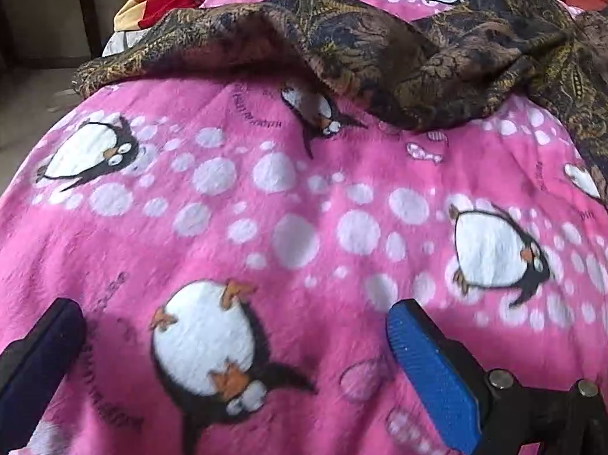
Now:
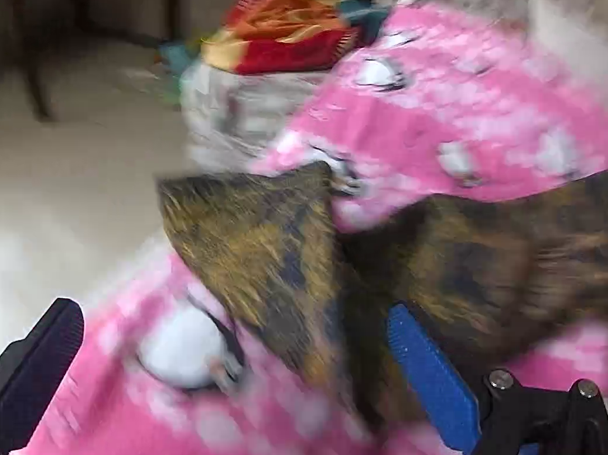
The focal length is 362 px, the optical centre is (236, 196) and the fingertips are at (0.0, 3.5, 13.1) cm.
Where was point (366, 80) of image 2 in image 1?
out of view
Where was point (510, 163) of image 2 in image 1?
[393, 1]
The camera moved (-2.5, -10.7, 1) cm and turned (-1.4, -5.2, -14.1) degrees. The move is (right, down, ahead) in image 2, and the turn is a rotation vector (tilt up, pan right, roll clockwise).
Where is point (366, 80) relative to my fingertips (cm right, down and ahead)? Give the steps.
Same point in image 1: out of view, so can't triangulate
Depth by eye ≈ 29.9 cm
Right of the camera ≈ 11.7 cm
Down from the camera ≈ -10.4 cm
From the fingertips = (right, down, depth) - fingertips = (11.7, -10.4, 29.9) - (0.0, 3.5, 13.1) = (11.7, -13.9, 16.8) cm
Between the fingers? no
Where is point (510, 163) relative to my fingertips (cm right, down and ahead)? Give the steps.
Same point in image 1: (393, 1)
Lens distortion: too large to triangulate
Depth by eye ≈ 23.1 cm
Right of the camera ≈ 22.2 cm
Down from the camera ≈ -2.7 cm
From the fingertips = (right, down, depth) - fingertips = (22.2, -2.7, 23.1) - (0.0, 3.5, 13.1) = (22.2, -6.2, 10.0) cm
Between the fingers? no
